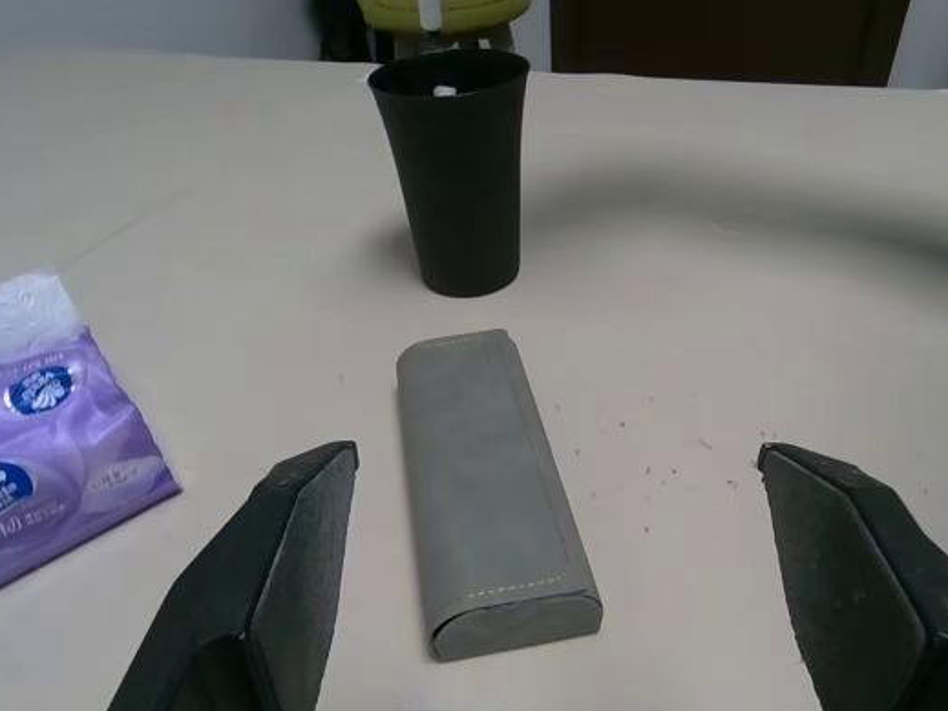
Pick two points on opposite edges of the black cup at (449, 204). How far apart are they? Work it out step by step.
True size ≈ 13.0 cm
Opposite edges: (449, 50), (449, 295)
Size in the image = 295 - 50 = 245 px
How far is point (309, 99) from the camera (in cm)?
70.4
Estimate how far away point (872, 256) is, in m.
0.409
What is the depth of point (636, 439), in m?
0.313
